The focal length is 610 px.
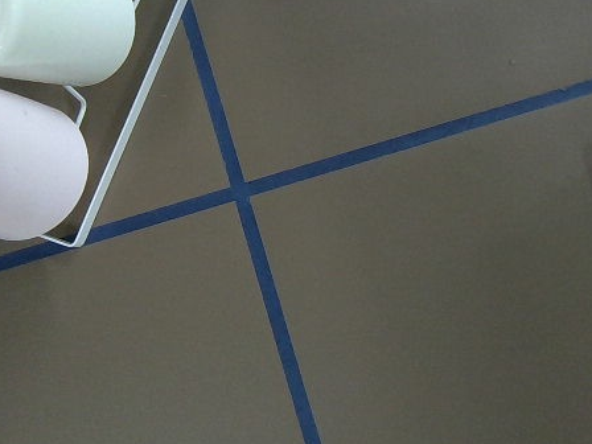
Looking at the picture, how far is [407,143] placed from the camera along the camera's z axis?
0.416m

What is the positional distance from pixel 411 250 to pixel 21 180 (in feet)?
0.788

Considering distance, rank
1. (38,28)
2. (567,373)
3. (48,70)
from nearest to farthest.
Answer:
(38,28), (48,70), (567,373)

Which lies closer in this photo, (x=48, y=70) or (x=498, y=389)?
(x=48, y=70)

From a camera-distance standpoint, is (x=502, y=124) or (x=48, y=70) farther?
(x=502, y=124)

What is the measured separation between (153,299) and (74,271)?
56 millimetres

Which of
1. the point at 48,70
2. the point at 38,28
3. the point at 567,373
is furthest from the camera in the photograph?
the point at 567,373

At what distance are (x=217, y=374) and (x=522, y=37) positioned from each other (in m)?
0.310

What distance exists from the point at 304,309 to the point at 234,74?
167 mm

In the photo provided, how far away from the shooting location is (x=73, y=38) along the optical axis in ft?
0.979

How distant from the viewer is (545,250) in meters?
0.407

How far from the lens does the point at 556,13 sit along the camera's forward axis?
0.418 metres

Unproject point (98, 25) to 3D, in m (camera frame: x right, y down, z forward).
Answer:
(-0.100, -0.099, 0.310)

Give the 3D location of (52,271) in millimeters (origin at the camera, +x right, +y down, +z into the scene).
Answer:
(-161, 32, 418)

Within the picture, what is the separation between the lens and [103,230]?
418 millimetres

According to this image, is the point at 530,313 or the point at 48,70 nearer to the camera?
the point at 48,70

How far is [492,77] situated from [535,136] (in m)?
0.051

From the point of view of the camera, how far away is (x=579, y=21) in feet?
1.367

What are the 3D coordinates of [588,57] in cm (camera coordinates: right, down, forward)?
(20.4, -11.5, 41.5)

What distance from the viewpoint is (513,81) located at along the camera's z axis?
41.6 cm

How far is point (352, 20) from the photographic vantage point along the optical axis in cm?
42.2

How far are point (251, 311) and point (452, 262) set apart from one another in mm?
138

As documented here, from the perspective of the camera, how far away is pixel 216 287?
413mm
